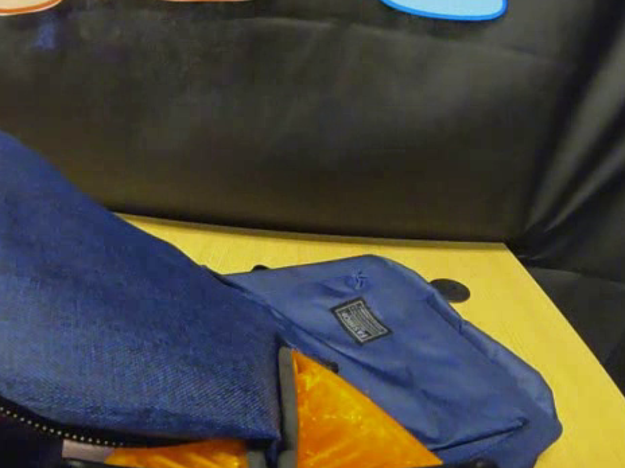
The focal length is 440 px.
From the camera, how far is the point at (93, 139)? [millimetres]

532

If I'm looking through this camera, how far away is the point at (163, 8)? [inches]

17.0

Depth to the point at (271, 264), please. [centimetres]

53.8

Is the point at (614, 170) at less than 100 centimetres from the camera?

yep

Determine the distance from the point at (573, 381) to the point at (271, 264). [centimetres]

37.8

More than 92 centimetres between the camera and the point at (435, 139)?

nope

